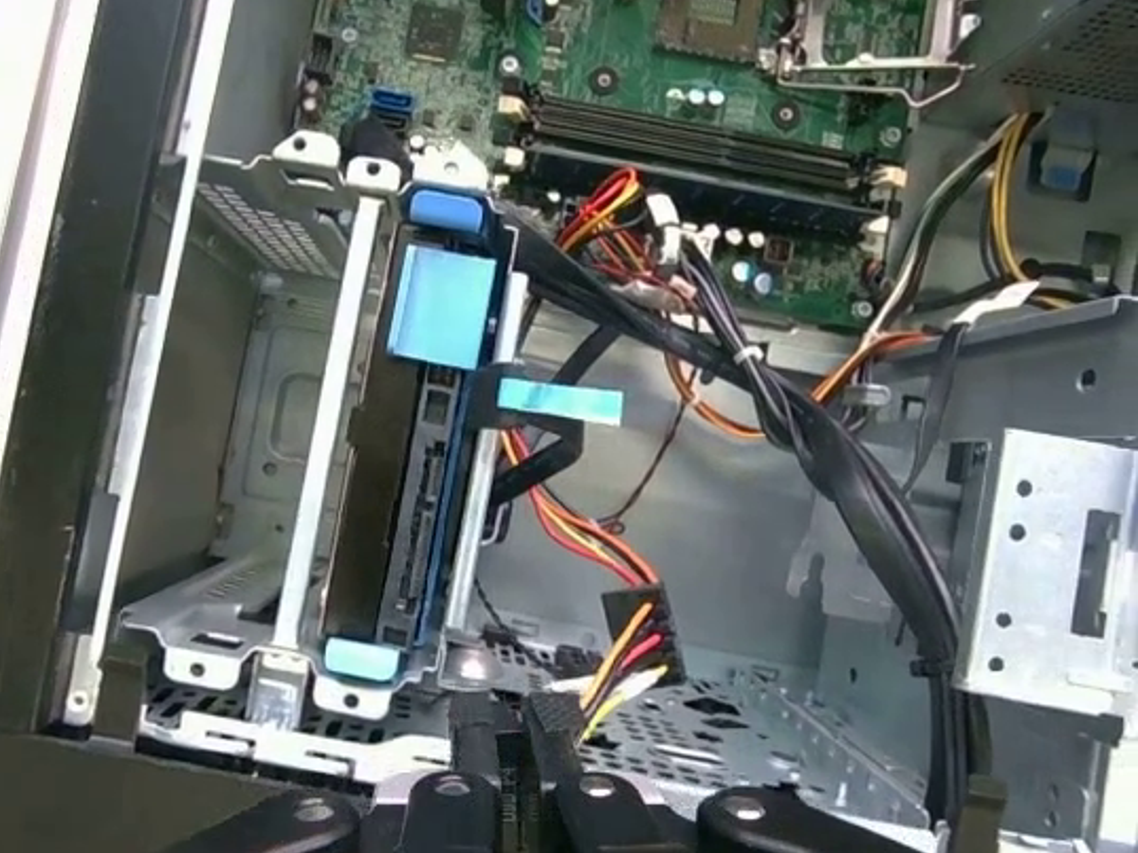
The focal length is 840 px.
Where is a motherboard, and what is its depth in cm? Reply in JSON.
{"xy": [572, 34], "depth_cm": 33.9}
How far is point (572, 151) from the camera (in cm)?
31.0
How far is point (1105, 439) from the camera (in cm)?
20.1
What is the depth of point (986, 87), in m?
0.312
